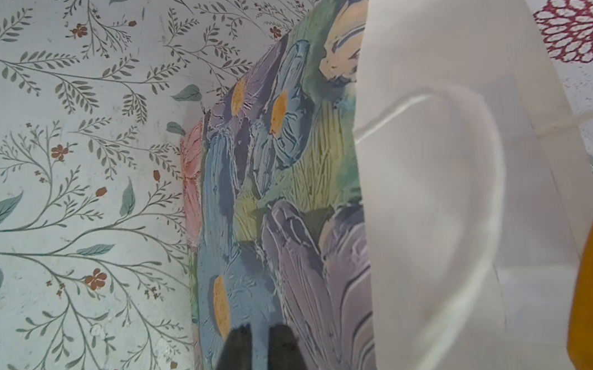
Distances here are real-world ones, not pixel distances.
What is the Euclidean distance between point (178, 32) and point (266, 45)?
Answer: approx. 10.6 centimeters
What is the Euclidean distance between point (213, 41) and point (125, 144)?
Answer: approx. 14.8 centimeters
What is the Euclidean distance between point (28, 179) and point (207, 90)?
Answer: approx. 18.2 centimeters
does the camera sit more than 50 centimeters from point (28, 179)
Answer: no
